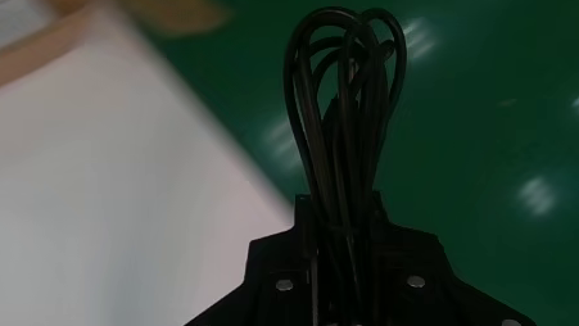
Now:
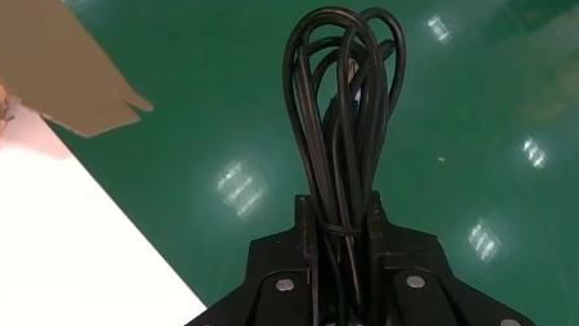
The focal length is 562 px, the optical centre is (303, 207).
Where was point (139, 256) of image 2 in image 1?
[222, 173]
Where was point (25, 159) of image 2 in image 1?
[105, 65]
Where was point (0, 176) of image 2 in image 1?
[80, 81]
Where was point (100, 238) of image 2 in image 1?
[183, 152]
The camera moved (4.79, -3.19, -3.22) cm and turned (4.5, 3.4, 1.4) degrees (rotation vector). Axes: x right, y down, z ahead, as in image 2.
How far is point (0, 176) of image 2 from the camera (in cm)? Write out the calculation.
In image 1: (80, 81)
Lens distortion: small
Without the rotation = (80, 81) rotated by (-4.5, -3.4, -1.4) degrees = (41, 130)
Parallax in y = 130 − 176 = -46 px
Pixels from centre = 130 − 207 = -77 px
Depth = (focal length × move down − pixels from centre × move ahead) ÷ parallax = (562 × (-3.19) − (-77) × (-3.22)) ÷ (-46) = (-1792.78 − 247.94) ÷ (-46) = -2040.72 ÷ (-46) = 44.4 cm
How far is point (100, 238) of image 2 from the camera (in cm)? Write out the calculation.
In image 1: (183, 152)
Lens distortion: small
Without the rotation = (183, 152) rotated by (-4.5, -3.4, -1.4) degrees = (147, 199)
Parallax in x = 147 − 100 = 47 px
Pixels from centre = 147 − 303 = -156 px
Depth = (focal length × move right − pixels from centre × move ahead) ÷ parallax = (562 × 4.79 − (-156) × (-3.22)) ÷ 47 = (2691.98 − 502.32) ÷ 47 = 2189.66 ÷ 47 = 46.6 cm
